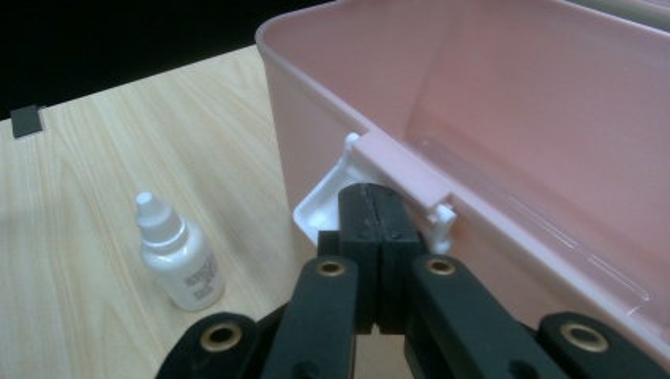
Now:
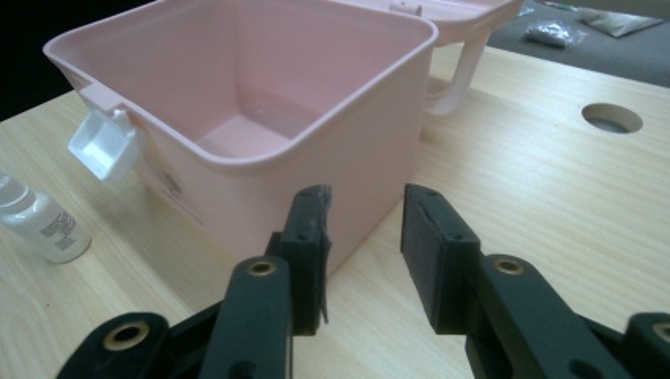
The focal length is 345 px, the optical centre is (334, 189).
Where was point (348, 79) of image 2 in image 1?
[627, 153]
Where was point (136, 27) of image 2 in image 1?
[352, 21]
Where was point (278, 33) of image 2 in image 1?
[522, 62]
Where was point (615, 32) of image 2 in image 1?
out of view
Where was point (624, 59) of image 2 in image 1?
out of view
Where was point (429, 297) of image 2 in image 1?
on the gripper
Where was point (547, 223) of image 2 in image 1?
out of view
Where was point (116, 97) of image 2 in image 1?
[435, 175]
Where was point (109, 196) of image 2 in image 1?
[244, 220]
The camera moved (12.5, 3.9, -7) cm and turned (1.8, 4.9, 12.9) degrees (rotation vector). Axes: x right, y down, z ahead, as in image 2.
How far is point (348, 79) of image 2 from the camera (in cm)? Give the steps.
Match in image 1: (627, 153)
Lens distortion: small
With the camera's turn undone = (627, 153) rotated by (-1.8, -4.9, -12.9) degrees = (566, 109)
Disparity in x = 566 - 348 = 218 px
Pixels from centre = 566 - 334 = 232 px
Depth = (focal length * move right - pixels from centre * move ahead) / disparity = (345 * 12.5 - 232 * (-7)) / 218 = (4312.5 - (-1624)) / 218 = 5936.5 / 218 = 27.2 cm
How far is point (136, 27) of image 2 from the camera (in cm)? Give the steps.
Match in image 1: (352, 21)
Lens distortion: small
With the camera's turn undone = (352, 21) rotated by (-1.8, -4.9, -12.9) degrees = (286, 37)
Disparity in x = 286 - 136 = 150 px
Pixels from centre = 286 - 334 = -48 px
Depth = (focal length * move right - pixels from centre * move ahead) / disparity = (345 * 12.5 - (-48) * (-7)) / 150 = (4312.5 - 336) / 150 = 3976.5 / 150 = 26.5 cm
